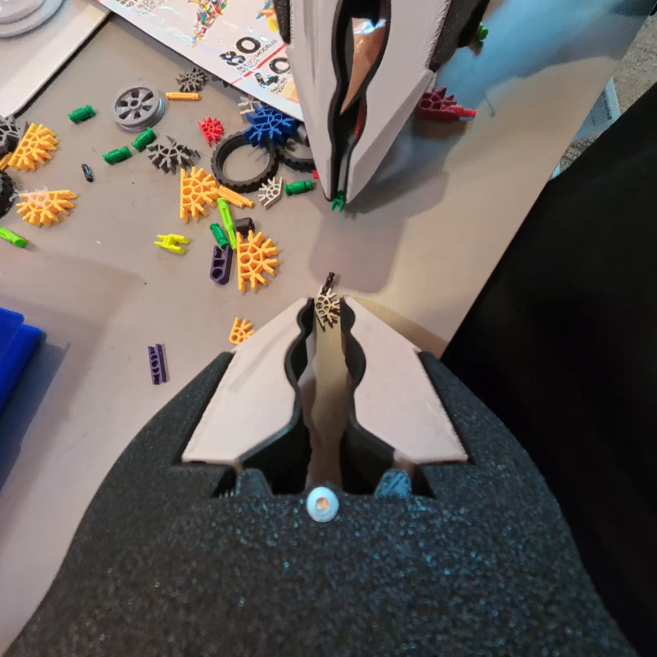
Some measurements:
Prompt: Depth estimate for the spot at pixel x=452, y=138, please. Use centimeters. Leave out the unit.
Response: 18

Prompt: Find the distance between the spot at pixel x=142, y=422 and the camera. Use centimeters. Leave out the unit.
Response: 15

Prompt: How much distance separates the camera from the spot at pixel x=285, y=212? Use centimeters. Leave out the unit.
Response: 18

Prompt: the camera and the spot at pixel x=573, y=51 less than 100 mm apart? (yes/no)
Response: No

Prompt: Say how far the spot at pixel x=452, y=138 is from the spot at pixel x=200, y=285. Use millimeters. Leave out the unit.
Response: 185

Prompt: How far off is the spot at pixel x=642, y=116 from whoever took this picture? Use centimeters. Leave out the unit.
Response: 14

